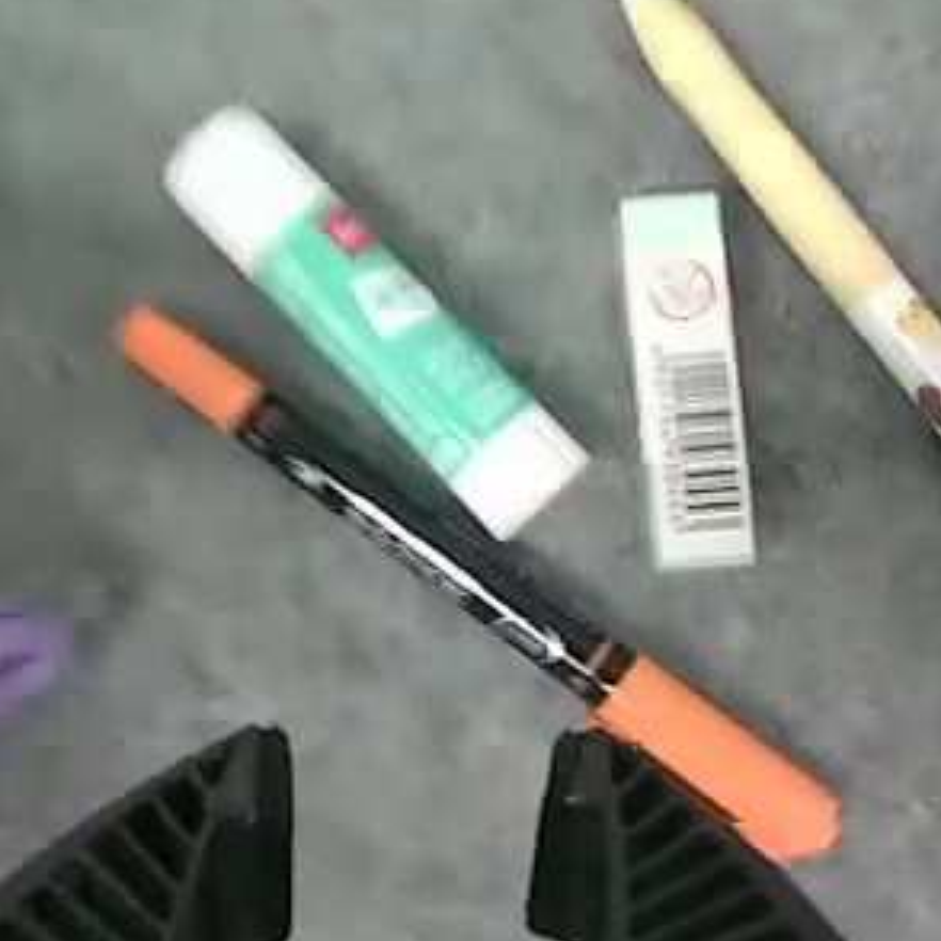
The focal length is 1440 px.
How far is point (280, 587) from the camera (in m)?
0.240
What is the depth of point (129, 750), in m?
0.239
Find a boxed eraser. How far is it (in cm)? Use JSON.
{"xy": [683, 376], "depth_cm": 22.4}
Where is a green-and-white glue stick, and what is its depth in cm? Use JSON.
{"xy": [376, 321], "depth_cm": 22.4}
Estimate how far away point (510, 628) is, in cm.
23.0
